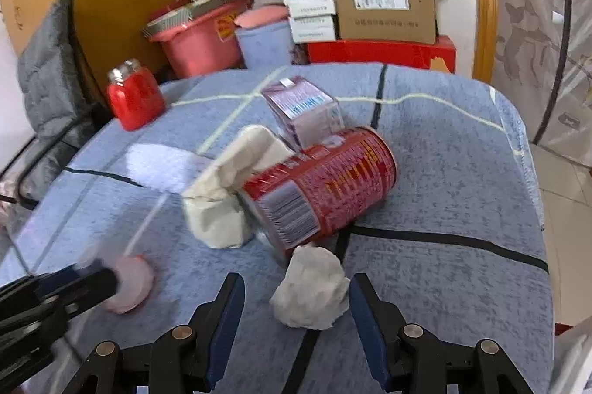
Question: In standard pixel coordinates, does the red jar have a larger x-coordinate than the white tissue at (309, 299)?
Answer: No.

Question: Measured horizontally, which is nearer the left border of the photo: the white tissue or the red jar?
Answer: The red jar.

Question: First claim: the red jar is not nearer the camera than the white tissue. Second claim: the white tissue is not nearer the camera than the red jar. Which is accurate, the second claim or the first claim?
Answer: The first claim.

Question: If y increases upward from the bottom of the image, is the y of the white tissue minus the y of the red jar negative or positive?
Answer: Negative.

